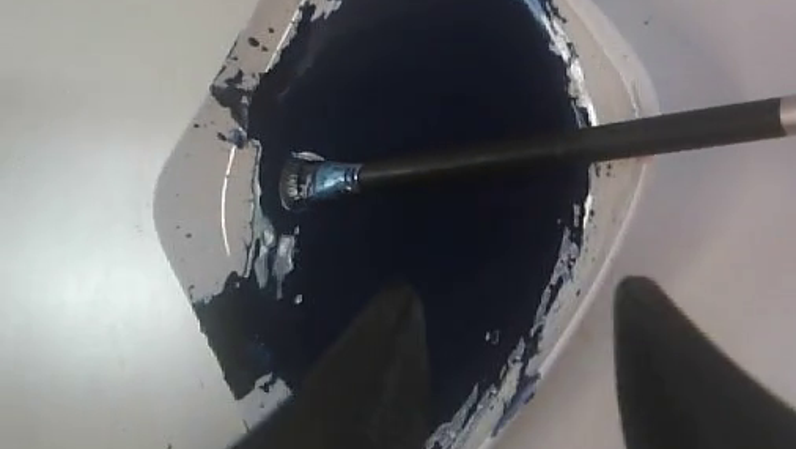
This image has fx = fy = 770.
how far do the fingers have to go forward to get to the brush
Around 22.8cm to go.

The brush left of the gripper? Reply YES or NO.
YES

